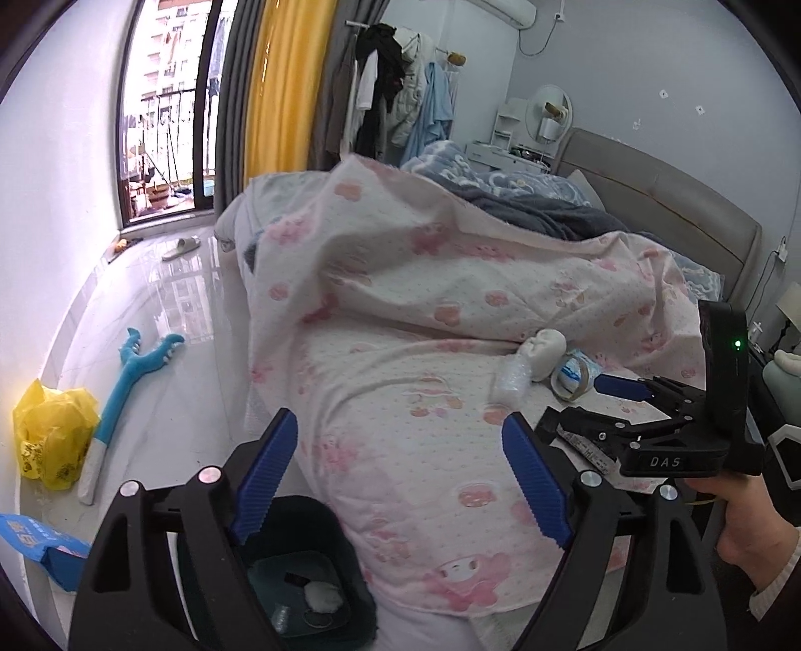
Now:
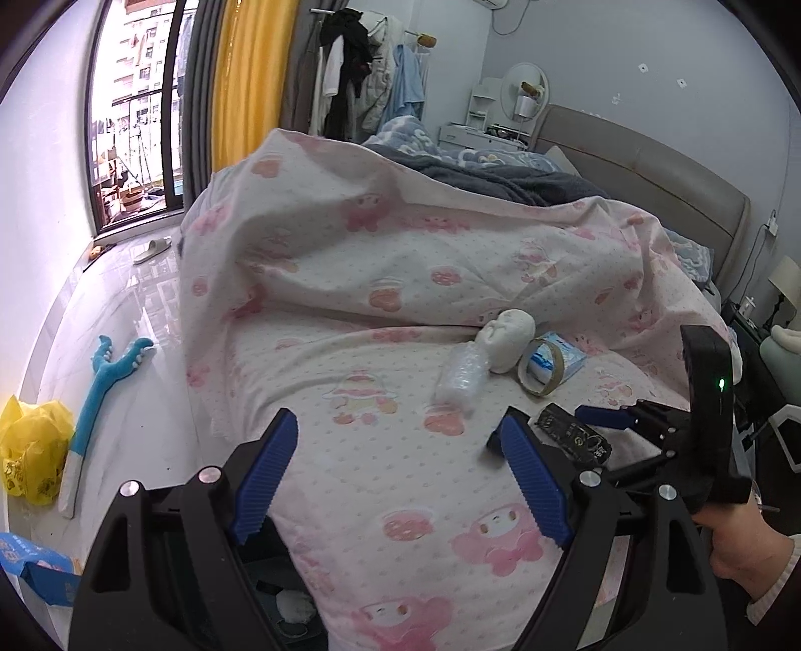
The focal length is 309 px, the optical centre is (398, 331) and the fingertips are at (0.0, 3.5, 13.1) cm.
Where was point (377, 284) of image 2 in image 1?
[442, 301]
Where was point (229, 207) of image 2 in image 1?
[312, 222]
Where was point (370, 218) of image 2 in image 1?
[432, 243]
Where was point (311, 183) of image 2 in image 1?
[388, 209]
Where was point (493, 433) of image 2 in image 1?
[536, 427]
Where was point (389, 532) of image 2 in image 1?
[462, 501]
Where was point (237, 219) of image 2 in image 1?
[323, 235]
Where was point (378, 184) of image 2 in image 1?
[442, 214]
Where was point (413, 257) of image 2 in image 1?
[470, 280]
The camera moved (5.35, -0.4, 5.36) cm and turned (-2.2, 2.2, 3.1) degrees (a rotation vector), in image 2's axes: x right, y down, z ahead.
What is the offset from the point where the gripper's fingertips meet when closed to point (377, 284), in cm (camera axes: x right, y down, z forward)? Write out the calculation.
In image 1: (442, 301)
Lens distortion: small
With the camera's turn undone = (442, 301) rotated by (2.2, -2.2, -3.1) degrees = (428, 287)
Shift in x = 428 - 377 = 51 px
Pixels from centre = 428 - 398 = 30 px
Depth = (focal length × move right - pixels from centre × move ahead) / shift = (309 × 5.35 - 30 × 5.36) / 51 = (1653.15 - 160.8) / 51 = 1492.35 / 51 = 29.3 cm
Right of the camera ≈ -2.0 cm
Down from the camera ≈ -4.6 cm
From the fingertips = (right, down, depth) - fingertips = (-2.0, -4.6, 29.3) - (0.0, 3.5, 13.1) = (-2.0, -8.1, 16.2) cm
Would closing now pinch that exact spot? no
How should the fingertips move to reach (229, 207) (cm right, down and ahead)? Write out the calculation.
In image 1: (312, 222)
Lens distortion: too large to triangulate
Depth ≈ 24.9 cm
Right of the camera ≈ -16.3 cm
Down from the camera ≈ -12.1 cm
From the fingertips = (right, down, depth) - fingertips = (-16.3, -12.1, 24.9) - (0.0, 3.5, 13.1) = (-16.3, -15.6, 11.8) cm
Would closing now pinch that exact spot? no
